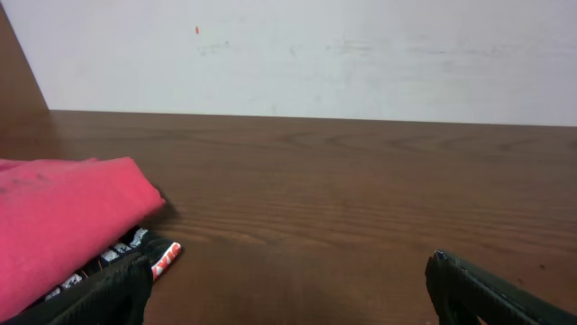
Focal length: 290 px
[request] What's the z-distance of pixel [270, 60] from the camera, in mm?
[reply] Around 568 mm.
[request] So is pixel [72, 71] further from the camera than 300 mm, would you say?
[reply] Yes
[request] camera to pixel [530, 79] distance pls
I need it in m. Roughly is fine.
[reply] 0.56 m from the camera.
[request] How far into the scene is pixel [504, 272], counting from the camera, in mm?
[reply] 293 mm or so.
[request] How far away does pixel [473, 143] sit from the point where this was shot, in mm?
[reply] About 530 mm from the camera.
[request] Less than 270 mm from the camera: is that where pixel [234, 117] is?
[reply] No
